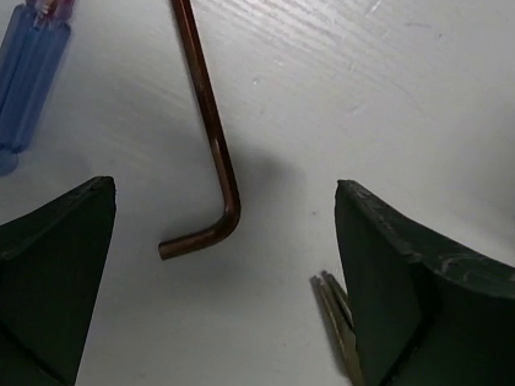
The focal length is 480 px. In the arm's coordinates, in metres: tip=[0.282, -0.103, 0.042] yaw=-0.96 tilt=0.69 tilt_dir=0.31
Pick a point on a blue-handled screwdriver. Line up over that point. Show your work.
Blue-handled screwdriver: at (37, 32)
Where the gripper would land: (205, 162)
Offset right in the picture: about -0.053 m
Offset up in the picture: about 0.048 m
Picture right, in the arm's axes = (cos(yaw), sin(yaw)) = (cos(-0.96), sin(-0.96)) = (0.574, -0.819)
Picture up, in the arm's axes = (-sin(yaw), cos(yaw)) = (0.819, 0.574)
Move = offset right * picture right + offset up * picture up = -0.053 * (0.574, -0.819) + 0.048 * (0.819, 0.574) = (0.009, 0.071) m
New position = tip + move = (0.282, -0.103) + (0.009, 0.071) = (0.291, -0.032) m
Length of the move = sqrt(0.009^2 + 0.071^2) = 0.072 m
Lined up to begin with (within 0.02 m)? 0.072 >= 0.02, so no
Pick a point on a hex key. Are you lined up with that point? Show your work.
Hex key: at (206, 238)
Where the gripper would land: (205, 162)
Offset right in the picture: about 0.000 m
Offset up in the picture: about -0.029 m
Picture right, in the arm's axes = (cos(yaw), sin(yaw)) = (cos(-0.96), sin(-0.96)) = (0.574, -0.819)
Picture up, in the arm's axes = (-sin(yaw), cos(yaw)) = (0.819, 0.574)
Move = offset right * picture right + offset up * picture up = 0.000 * (0.574, -0.819) + (-0.029) * (0.819, 0.574) = (-0.024, -0.017) m
New position = tip + move = (0.282, -0.103) + (-0.024, -0.017) = (0.258, -0.120) m
Length of the move = sqrt((-0.024)^2 + (-0.017)^2) = 0.029 m
Lined up (within 0.02 m)? 0.029 >= 0.02, so no
